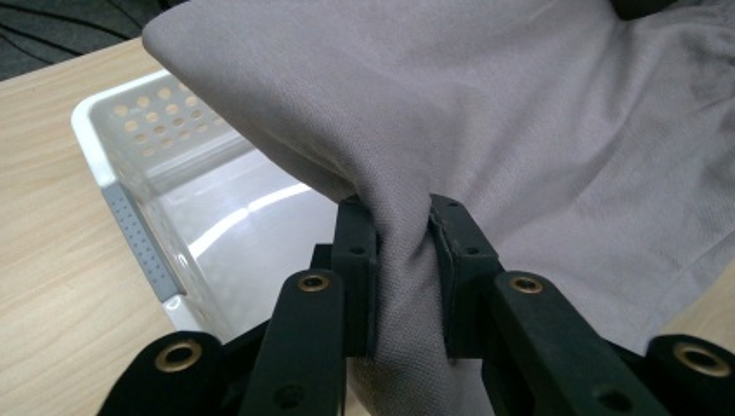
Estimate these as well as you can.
The depth of point 129,158 is 28 cm.
The distance from the camera to point 283,122 comes out to 9 cm.
The camera sees point 267,162 at a depth of 33 cm.
